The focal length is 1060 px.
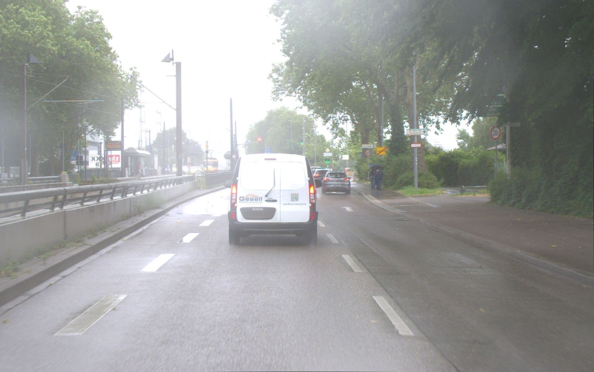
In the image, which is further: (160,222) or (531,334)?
(160,222)

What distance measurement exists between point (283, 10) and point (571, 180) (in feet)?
119

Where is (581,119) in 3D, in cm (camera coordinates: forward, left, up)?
(3031, -820, 177)

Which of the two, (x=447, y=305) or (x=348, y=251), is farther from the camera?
(x=348, y=251)

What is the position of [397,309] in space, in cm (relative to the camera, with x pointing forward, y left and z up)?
(1141, -111, -135)

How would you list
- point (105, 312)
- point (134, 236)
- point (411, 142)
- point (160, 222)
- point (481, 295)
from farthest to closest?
1. point (411, 142)
2. point (160, 222)
3. point (134, 236)
4. point (481, 295)
5. point (105, 312)

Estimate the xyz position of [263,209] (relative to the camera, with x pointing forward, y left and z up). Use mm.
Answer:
(19634, 592, -505)

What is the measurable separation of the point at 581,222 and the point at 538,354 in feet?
58.2

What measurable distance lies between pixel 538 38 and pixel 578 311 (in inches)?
704

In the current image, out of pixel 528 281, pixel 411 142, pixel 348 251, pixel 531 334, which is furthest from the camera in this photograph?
pixel 411 142

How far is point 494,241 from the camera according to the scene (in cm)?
2164

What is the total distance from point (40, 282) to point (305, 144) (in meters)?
7.53

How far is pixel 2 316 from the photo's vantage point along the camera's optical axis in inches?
429

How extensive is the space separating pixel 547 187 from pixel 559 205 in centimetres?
284

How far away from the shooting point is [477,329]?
10184mm

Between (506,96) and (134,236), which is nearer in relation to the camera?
(134,236)

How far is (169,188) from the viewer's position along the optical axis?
3667 cm

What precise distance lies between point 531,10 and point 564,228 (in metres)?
7.80

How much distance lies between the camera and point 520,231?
23682mm

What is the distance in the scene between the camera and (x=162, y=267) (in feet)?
53.4

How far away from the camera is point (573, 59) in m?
29.7

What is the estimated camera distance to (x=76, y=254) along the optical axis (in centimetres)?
1671

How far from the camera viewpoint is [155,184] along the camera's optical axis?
34469 mm
